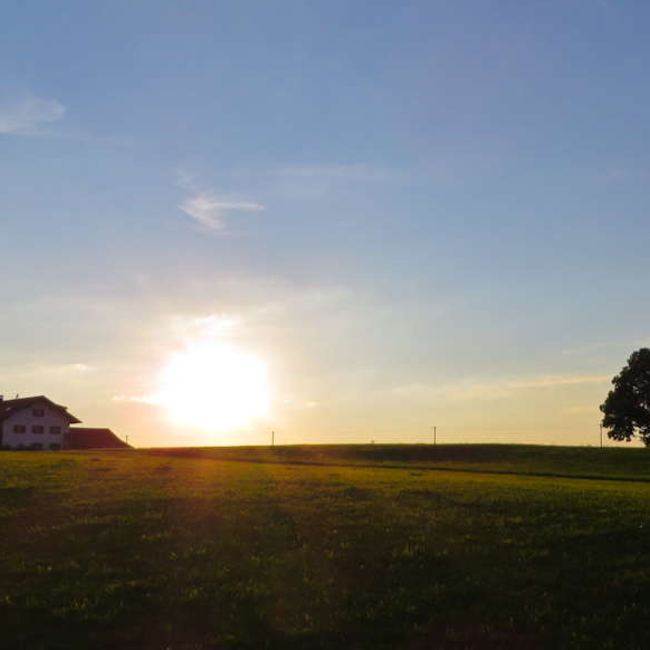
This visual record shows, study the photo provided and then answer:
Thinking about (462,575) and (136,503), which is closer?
(462,575)

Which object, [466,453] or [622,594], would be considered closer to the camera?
[622,594]

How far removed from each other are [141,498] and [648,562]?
59.9 feet

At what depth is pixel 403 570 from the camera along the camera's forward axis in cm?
1738

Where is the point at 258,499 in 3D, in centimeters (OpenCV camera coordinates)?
(-257, 682, 2695)

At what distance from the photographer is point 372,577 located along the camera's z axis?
1693cm

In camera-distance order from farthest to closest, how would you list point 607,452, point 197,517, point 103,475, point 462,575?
1. point 607,452
2. point 103,475
3. point 197,517
4. point 462,575

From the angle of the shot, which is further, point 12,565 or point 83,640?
point 12,565

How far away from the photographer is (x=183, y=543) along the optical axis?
802 inches

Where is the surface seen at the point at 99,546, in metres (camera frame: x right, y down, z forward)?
(-6.53, 6.47, 20.28)

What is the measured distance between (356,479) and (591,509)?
1497cm

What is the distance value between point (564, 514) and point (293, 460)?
45905 millimetres

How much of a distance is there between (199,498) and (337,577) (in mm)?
11284

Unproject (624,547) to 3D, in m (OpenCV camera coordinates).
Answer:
(8.17, 6.09, 18.41)

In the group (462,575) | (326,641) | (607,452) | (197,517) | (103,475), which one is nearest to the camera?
(326,641)

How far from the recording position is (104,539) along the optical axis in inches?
823

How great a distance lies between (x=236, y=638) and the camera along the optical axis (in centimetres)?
1396

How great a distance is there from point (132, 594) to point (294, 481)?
57.1 feet

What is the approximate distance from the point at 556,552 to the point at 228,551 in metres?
9.04

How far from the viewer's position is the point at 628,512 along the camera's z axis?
2292 centimetres

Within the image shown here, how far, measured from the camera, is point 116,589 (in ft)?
55.0

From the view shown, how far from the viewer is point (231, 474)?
124 feet

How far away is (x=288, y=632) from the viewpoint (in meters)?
14.1
